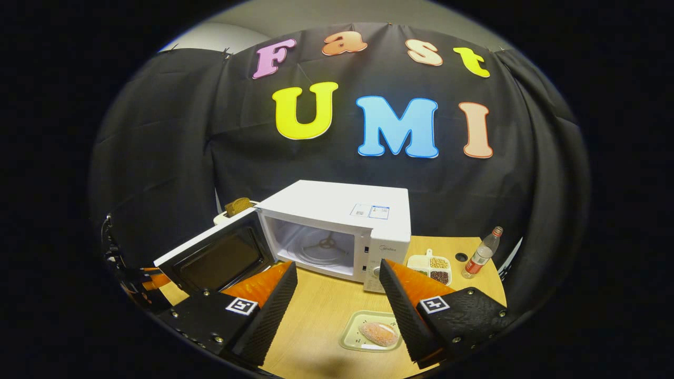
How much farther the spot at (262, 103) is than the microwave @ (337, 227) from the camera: 34.0 cm.
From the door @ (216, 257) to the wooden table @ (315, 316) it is 29.5 cm.
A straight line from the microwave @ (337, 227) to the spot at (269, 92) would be 80.7 cm long.
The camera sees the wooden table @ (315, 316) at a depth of 30.8 cm.
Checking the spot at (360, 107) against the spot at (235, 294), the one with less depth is the spot at (235, 294).
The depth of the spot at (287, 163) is 77.2 cm.
